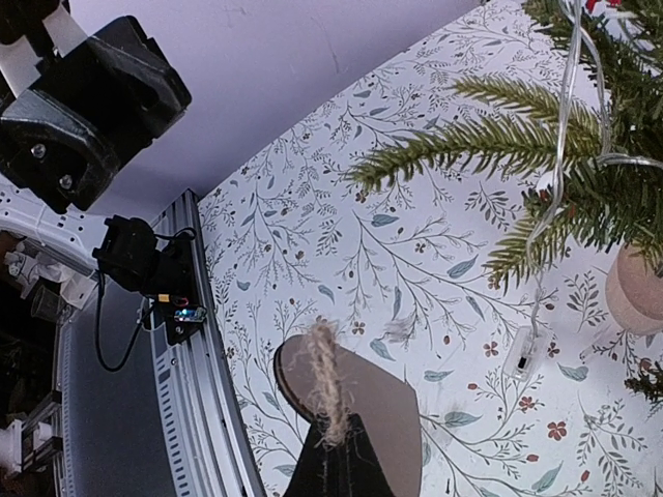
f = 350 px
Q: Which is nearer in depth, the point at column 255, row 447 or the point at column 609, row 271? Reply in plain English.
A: The point at column 255, row 447 and the point at column 609, row 271 differ in depth, and the closer of them is the point at column 609, row 271.
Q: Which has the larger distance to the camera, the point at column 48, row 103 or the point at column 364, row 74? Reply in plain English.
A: Between the point at column 48, row 103 and the point at column 364, row 74, the greater distance from the camera belongs to the point at column 364, row 74.
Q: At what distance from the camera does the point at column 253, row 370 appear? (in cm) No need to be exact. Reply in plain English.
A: Seen from the camera, the point at column 253, row 370 lies at a depth of 38 cm.
